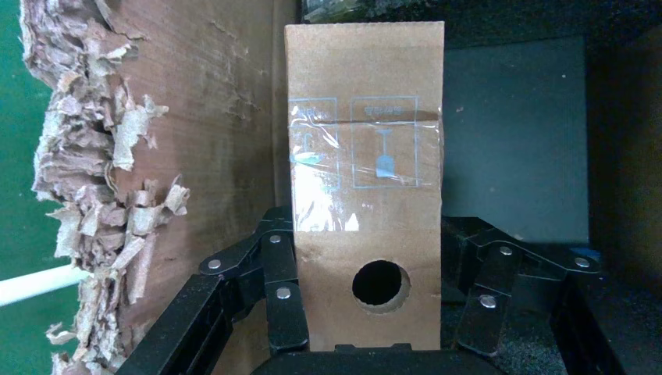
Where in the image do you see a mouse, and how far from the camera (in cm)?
I can't answer that: there isn't a mouse in the photo.
